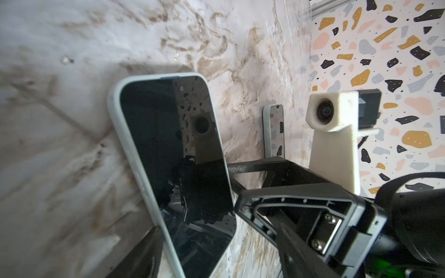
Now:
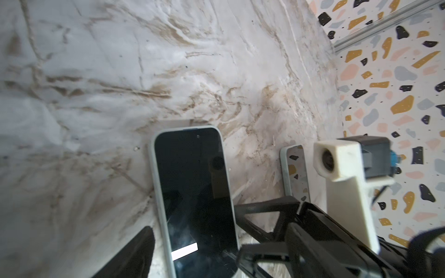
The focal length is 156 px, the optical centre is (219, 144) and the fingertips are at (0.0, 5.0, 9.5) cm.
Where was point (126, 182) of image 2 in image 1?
[52, 118]
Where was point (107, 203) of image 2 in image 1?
[11, 150]
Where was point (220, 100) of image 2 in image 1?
[203, 24]
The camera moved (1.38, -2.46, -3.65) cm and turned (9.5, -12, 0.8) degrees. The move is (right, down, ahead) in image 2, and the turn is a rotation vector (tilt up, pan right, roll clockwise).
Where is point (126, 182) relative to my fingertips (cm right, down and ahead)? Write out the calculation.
In image 1: (52, 118)
Lens distortion: small
With the camera's turn undone = (52, 118) rotated by (-9.5, 12, -0.8) degrees = (111, 148)
Shift in y = 148 − 182 = -34 px
Pixels from centre = 148 − 144 = 4 px
Depth = (focal length × move down − pixels from centre × move ahead) ÷ shift = (156 × (-2.46) − 4 × (-3.65)) ÷ (-34) = (-383.76 − (-14.6)) ÷ (-34) = -369.16 ÷ (-34) = 10.9 cm
Right of the camera ≈ -6.5 cm
Down from the camera ≈ 2.5 cm
From the fingertips = (right, down, depth) − fingertips = (-6.5, 2.5, 10.9) − (0.0, 5.0, 9.5) = (-6.5, -2.5, 1.4) cm
Would the fingertips close on that exact spot? no
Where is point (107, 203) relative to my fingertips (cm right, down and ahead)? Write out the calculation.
In image 1: (11, 150)
Lens distortion: small, but non-square pixels can throw off triangulation
Depth by eye ≈ 10.9 cm
Right of the camera ≈ -7.9 cm
Down from the camera ≈ 3.9 cm
From the fingertips = (right, down, depth) − fingertips = (-7.9, 3.9, 10.9) − (0.0, 5.0, 9.5) = (-7.9, -1.1, 1.4) cm
Would the fingertips close on that exact spot? no
